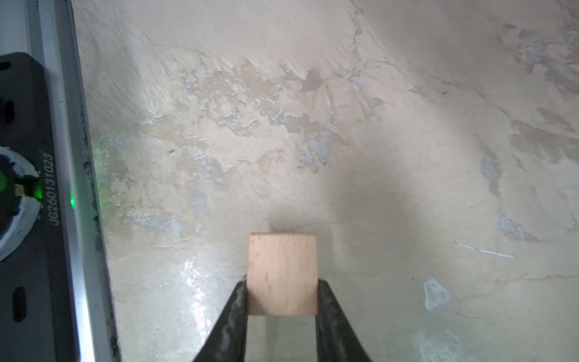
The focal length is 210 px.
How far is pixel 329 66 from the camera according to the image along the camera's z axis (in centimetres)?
16.8

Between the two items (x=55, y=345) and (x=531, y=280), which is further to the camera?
(x=531, y=280)

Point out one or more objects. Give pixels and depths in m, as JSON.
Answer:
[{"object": "tan cube", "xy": [282, 264], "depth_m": 0.090}, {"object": "rail", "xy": [82, 267], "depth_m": 0.121}]

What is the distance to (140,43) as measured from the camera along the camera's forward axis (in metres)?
0.159

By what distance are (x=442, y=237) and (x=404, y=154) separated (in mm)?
55

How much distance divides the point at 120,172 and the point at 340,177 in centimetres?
14.4

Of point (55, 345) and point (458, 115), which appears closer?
point (55, 345)

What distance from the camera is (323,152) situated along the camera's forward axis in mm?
150

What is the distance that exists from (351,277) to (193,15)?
21.8 cm

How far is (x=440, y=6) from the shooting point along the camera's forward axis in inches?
7.60

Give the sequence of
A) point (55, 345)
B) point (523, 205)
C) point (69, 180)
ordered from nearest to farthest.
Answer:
point (55, 345), point (69, 180), point (523, 205)

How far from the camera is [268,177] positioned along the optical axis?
0.467 ft

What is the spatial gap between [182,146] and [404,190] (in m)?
0.152

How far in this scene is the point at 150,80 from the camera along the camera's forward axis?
15.2 centimetres

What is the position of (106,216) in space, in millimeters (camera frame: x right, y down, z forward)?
(-112, 20, 128)

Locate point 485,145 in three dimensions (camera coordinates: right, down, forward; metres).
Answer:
(0.143, -0.025, 0.162)

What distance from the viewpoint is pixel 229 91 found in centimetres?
15.5

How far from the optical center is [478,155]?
6.29 inches
